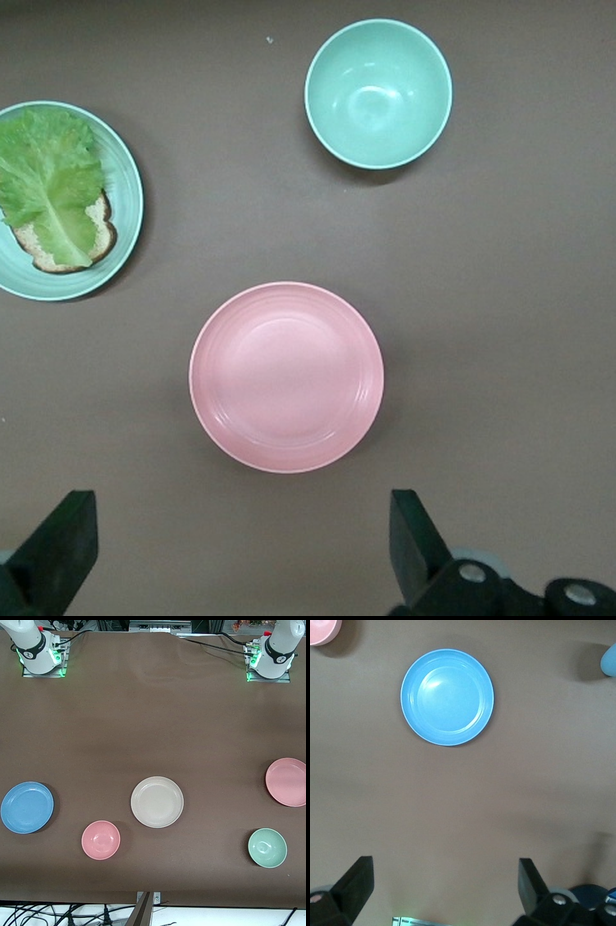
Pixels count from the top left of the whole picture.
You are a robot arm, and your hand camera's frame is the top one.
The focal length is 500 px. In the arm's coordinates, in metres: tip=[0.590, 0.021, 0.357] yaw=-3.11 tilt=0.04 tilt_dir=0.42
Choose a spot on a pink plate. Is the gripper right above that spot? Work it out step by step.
Pink plate: at (287, 376)
Going straight down, the gripper lands at: (280, 336)
Error right in the picture ~ 0.007 m
Error up in the picture ~ -0.042 m
Picture right, in the arm's axes = (cos(yaw), sin(yaw)) = (cos(-3.11), sin(-3.11)) = (-1.000, -0.032)
Picture up, in the arm's axes = (-sin(yaw), cos(yaw)) = (0.032, -1.000)
Move = error right * picture right + error up * picture up = 0.007 * (-1.000, -0.032) + (-0.042) * (0.032, -1.000) = (-0.008, 0.042) m
New position = tip + move = (0.590, 0.021) + (-0.008, 0.042) = (0.582, 0.063) m
Distance to move = sqrt((-0.008)**2 + 0.042**2) = 0.043 m
Lined up (within 0.02 m)? 0.043 >= 0.02, so no
